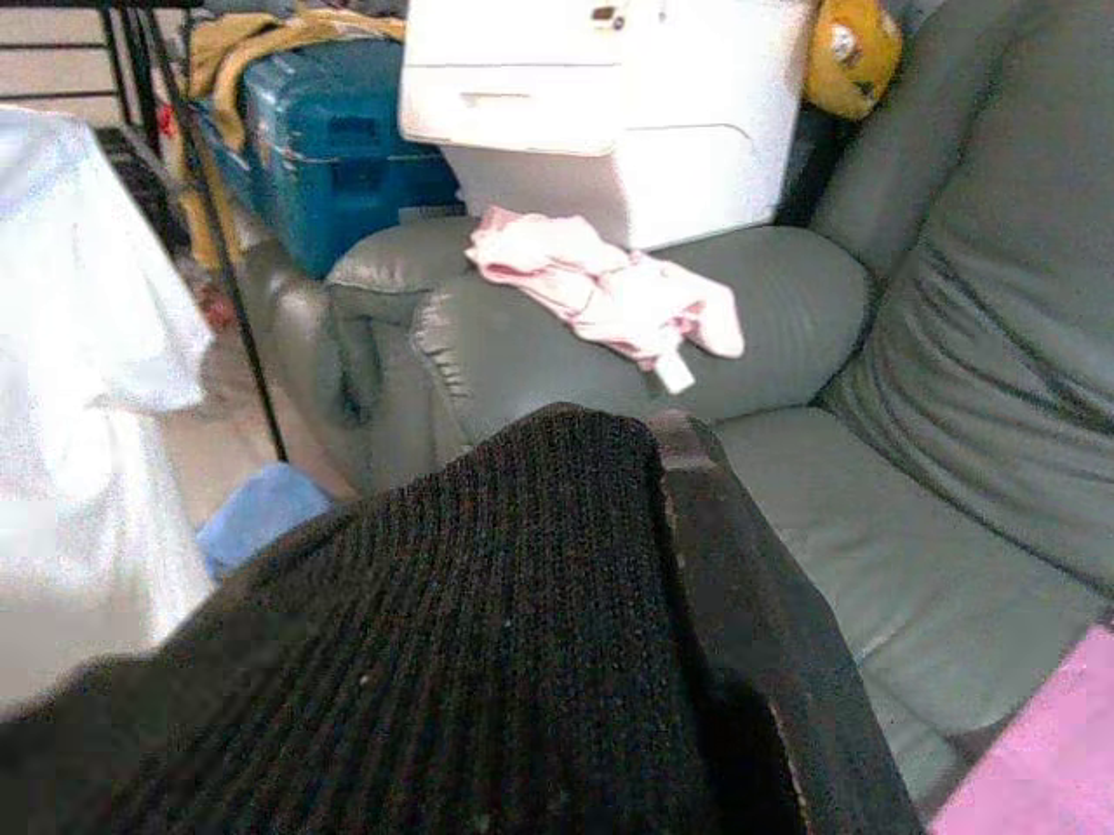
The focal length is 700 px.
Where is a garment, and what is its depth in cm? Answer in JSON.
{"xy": [636, 303], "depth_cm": 66.8}
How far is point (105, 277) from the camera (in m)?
0.592
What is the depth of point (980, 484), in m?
0.716
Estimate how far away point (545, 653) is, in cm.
5.8
